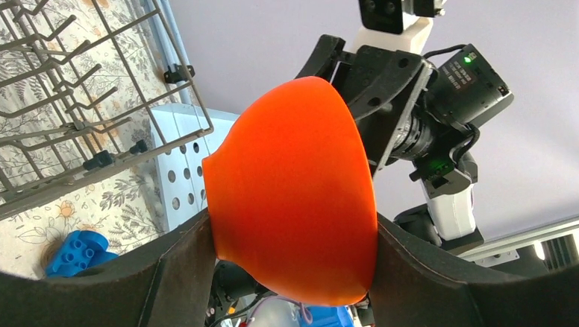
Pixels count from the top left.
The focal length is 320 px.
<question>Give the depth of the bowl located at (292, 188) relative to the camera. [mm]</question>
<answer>116</answer>
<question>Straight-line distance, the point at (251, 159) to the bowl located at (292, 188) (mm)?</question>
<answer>19</answer>
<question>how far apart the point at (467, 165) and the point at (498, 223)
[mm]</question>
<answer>594</answer>
